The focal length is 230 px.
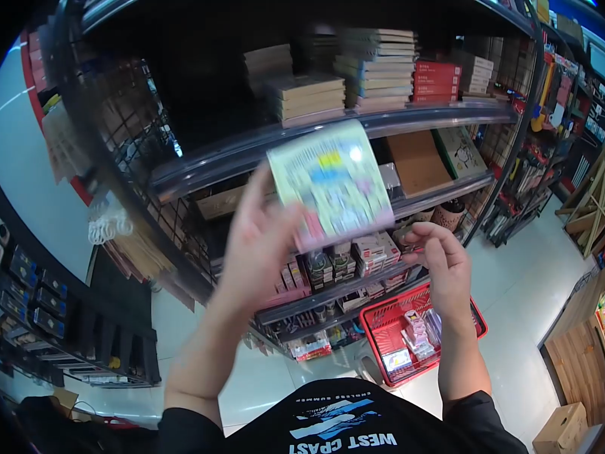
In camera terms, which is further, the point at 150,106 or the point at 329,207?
the point at 150,106

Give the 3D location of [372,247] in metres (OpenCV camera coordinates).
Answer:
(0.202, 0.059, 0.650)

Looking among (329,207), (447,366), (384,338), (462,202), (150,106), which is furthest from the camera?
(384,338)

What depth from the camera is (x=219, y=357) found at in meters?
0.255

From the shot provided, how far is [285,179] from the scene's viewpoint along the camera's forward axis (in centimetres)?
23.5

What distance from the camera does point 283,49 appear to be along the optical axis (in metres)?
0.386

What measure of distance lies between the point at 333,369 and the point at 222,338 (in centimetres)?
131.0

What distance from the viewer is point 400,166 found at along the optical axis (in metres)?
0.522

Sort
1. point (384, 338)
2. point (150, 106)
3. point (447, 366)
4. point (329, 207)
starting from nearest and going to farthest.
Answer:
point (329, 207) < point (447, 366) < point (150, 106) < point (384, 338)

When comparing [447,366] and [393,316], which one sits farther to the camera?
[393,316]

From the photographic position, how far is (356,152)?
8.40 inches

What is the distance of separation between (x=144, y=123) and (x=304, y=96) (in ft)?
0.987

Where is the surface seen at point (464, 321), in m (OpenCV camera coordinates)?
(0.209, 0.123, 0.231)

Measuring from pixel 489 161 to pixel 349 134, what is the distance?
68.7cm

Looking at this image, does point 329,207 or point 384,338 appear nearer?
point 329,207

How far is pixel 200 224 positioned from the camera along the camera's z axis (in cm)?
53.4

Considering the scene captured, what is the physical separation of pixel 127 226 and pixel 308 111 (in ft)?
1.044

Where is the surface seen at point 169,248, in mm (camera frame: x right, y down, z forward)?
(-232, 37, 357)

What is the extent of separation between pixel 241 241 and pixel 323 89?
0.809ft

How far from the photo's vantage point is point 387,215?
0.703ft

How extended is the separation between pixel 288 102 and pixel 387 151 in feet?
1.048

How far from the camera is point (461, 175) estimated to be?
1.810 feet

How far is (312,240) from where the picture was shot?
0.775 ft
